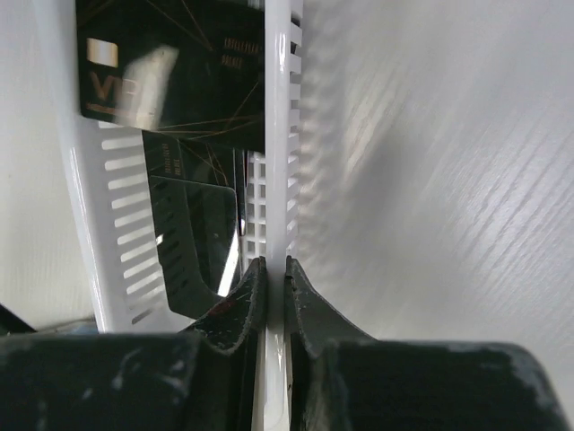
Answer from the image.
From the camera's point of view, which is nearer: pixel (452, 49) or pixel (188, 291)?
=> pixel (452, 49)
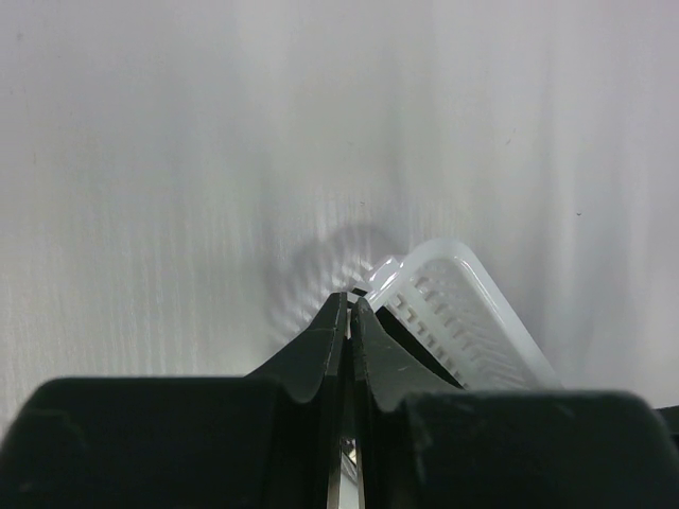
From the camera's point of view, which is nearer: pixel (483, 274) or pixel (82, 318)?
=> pixel (82, 318)
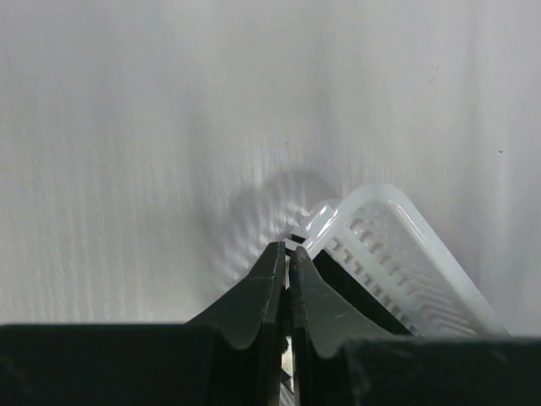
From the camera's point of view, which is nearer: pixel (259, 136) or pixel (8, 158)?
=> pixel (8, 158)
